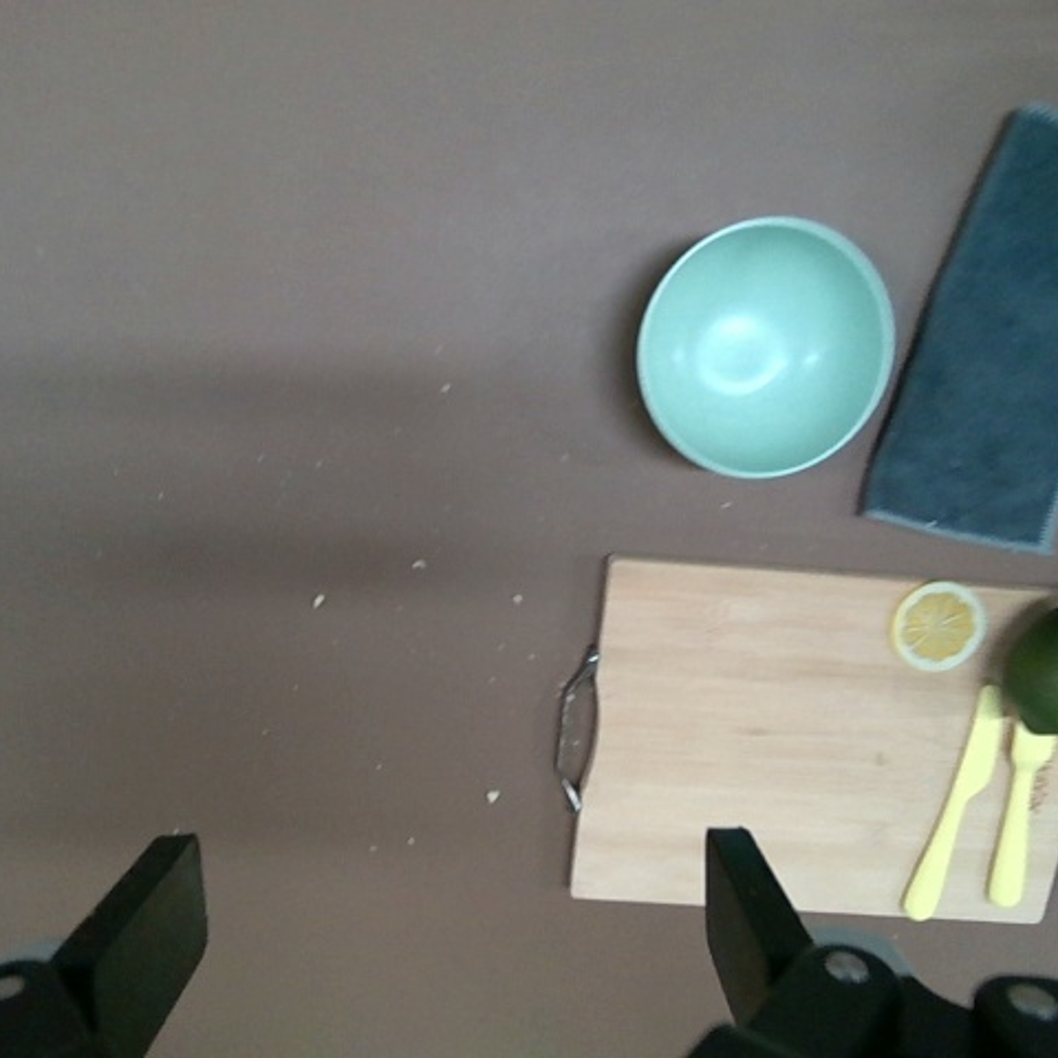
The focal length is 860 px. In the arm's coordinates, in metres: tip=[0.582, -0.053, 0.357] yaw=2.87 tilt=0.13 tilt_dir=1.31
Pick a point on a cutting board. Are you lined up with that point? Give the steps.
Cutting board: pixel (761, 706)
Spot straight below the gripper: (488, 489)
Gap right in the picture ≈ 0.170 m
Gap up in the picture ≈ -0.142 m
Picture right, in the arm's axes = (cos(yaw), sin(yaw)) = (cos(2.87), sin(2.87)) = (-0.963, 0.268)
Picture up, in the arm's axes = (-sin(yaw), cos(yaw)) = (-0.268, -0.963)
Move = gap right · picture right + gap up · picture up = 0.170 · (-0.963, 0.268) + (-0.142) · (-0.268, -0.963) = (-0.126, 0.182) m
Goal = tip + move = (0.582, -0.053) + (-0.126, 0.182) = (0.456, 0.129) m
Length of the move = √((-0.126)² + 0.182²) = 0.221 m
Lined up (within 0.02 m)? 0.221 ≥ 0.02, so no
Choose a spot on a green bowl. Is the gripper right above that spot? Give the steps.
Green bowl: pixel (765, 353)
Spot straight below the gripper: (488, 489)
Gap right in the picture ≈ 0.159 m
Gap up in the picture ≈ 0.078 m
Picture right, in the arm's axes = (cos(yaw), sin(yaw)) = (cos(2.87), sin(2.87)) = (-0.963, 0.268)
Picture up, in the arm's axes = (-sin(yaw), cos(yaw)) = (-0.268, -0.963)
Move = gap right · picture right + gap up · picture up = 0.159 · (-0.963, 0.268) + 0.078 · (-0.268, -0.963) = (-0.174, -0.033) m
Goal = tip + move = (0.582, -0.053) + (-0.174, -0.033) = (0.408, -0.086) m
Length of the move = √((-0.174)² + (-0.033)²) = 0.177 m
Lined up (within 0.02 m)? 0.177 ≥ 0.02, so no
